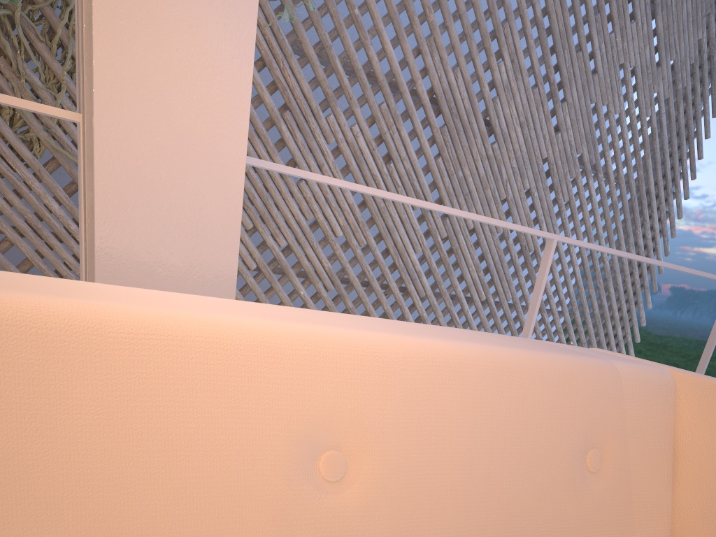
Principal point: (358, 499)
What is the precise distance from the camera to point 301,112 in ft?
7.05

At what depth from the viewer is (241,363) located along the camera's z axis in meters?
0.32

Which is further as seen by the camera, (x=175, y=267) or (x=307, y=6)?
(x=307, y=6)

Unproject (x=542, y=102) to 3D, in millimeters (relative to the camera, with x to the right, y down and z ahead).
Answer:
(879, -1888, 2733)

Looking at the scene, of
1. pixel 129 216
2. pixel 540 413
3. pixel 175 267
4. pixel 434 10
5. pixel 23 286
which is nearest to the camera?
pixel 23 286

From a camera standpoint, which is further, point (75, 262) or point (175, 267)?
point (75, 262)

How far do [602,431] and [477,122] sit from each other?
2687 mm

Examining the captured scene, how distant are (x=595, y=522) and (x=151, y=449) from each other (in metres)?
0.36

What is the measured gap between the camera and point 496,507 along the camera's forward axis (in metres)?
0.42

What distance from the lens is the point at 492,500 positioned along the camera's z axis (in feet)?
1.37

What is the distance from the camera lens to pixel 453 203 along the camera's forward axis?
2677mm

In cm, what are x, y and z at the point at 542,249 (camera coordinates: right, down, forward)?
(102, -139, 319)

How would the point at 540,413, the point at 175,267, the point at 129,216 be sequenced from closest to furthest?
the point at 540,413 < the point at 129,216 < the point at 175,267

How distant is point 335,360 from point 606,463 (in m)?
0.27

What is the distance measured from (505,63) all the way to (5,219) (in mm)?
2508

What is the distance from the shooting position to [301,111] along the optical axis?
7.05 ft

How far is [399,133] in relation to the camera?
7.88ft

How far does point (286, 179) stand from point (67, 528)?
2294 millimetres

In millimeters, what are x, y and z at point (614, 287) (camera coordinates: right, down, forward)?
(1653, -1369, 3700)

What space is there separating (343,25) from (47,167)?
1180 mm

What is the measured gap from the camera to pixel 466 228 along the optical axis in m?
2.77

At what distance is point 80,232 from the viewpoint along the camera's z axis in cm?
69

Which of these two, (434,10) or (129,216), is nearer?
(129,216)
